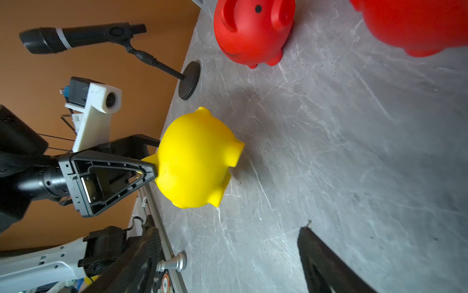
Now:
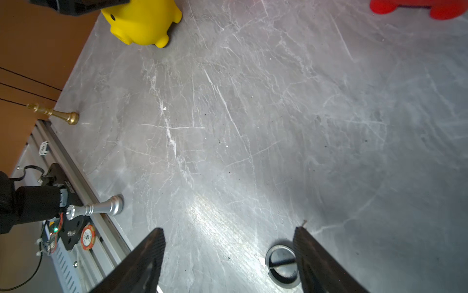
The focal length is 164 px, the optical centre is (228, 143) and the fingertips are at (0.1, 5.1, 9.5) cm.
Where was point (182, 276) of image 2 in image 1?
out of view
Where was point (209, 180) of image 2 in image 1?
[248, 254]
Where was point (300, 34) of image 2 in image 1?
[322, 96]
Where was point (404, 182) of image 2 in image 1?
out of view
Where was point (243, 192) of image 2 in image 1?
[280, 276]
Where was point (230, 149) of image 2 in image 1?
[264, 222]
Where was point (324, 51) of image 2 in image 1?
[353, 112]
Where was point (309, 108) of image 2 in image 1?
[342, 183]
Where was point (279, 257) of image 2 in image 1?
out of view
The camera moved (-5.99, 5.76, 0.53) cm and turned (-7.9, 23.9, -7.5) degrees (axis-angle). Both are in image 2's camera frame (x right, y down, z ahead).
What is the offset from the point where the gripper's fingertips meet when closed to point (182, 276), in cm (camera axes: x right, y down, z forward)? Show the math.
Match in image 1: out of view, so can't triangulate
Depth ≈ 21.3 cm
Right of the camera ≈ -6.0 cm
Down from the camera ≈ 16.1 cm
Offset = (right, down, depth) - fingertips = (-6.0, 16.1, 21.3) - (0.1, 5.1, 9.5) = (-6.1, 11.0, 11.8) cm
Between the fingers? no
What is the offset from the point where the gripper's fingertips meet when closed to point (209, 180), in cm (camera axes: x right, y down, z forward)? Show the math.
Match in image 1: (248, 254)
Lens distortion: small, but non-square pixels can throw off triangulation
Depth ≈ 22.2 cm
Right of the camera ≈ -2.6 cm
Down from the camera ≈ 4.6 cm
Offset = (right, down, depth) - fingertips = (-2.6, 4.6, 22.2) - (0.1, 5.1, 9.5) = (-2.7, -0.5, 12.7) cm
Between the fingers? no
